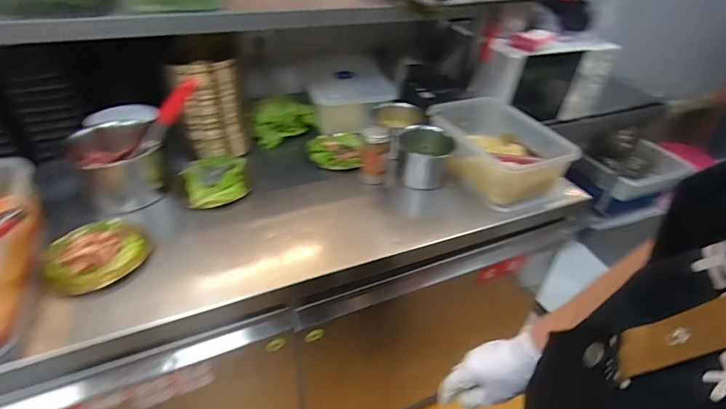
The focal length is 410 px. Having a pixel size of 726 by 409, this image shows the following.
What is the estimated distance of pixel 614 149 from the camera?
79.29 inches

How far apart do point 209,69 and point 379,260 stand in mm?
562

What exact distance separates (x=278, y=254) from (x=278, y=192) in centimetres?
19.3

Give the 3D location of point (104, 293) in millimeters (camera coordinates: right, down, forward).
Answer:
(-433, 149, 693)

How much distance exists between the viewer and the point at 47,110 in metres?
0.886

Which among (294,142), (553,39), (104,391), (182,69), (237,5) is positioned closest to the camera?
(104,391)

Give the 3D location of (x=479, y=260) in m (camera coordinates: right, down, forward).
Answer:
(0.260, 0.124, 0.921)

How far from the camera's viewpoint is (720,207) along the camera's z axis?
8.72 inches

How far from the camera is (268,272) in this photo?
2.557 ft

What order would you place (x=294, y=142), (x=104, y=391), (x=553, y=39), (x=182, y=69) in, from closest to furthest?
(x=104, y=391)
(x=182, y=69)
(x=294, y=142)
(x=553, y=39)

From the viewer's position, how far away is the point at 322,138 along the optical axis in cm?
108.5

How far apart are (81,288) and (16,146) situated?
0.449 m

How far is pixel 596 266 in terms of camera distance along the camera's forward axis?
77.68 inches

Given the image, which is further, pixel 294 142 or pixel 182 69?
pixel 294 142

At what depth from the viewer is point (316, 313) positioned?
0.799 metres

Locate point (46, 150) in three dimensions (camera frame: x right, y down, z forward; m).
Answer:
(-0.701, -0.120, 0.917)

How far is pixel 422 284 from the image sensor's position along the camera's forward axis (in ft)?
2.898

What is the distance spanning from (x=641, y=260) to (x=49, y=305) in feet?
2.710

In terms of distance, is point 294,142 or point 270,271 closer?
point 270,271

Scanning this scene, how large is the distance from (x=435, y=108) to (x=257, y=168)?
18.42 inches

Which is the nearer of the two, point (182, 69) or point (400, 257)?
point (400, 257)

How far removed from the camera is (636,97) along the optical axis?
5.040ft

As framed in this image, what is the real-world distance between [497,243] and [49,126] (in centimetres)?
100.5
